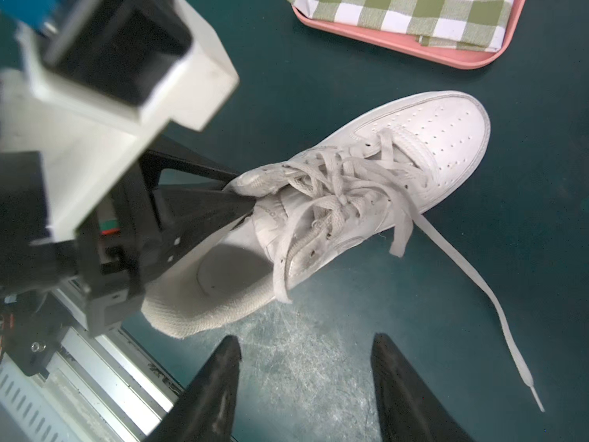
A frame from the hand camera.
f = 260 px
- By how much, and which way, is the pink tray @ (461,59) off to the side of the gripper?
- Right: 15.3 centimetres.
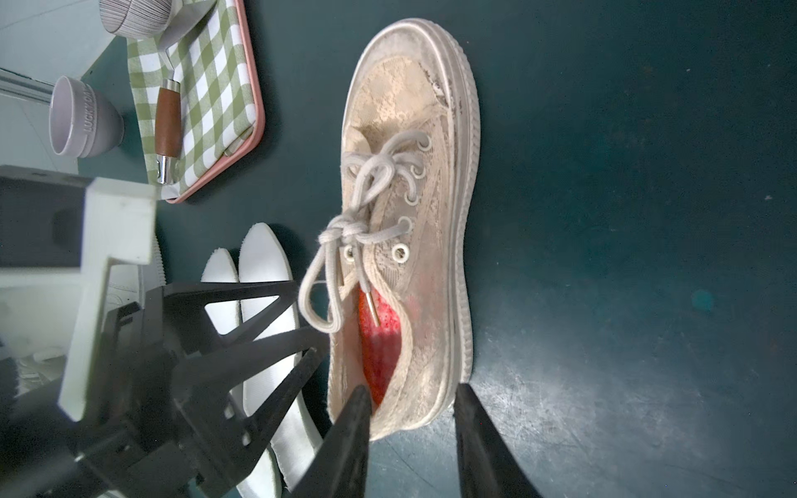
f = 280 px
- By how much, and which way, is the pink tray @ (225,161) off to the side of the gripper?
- Left: 20.9 centimetres.
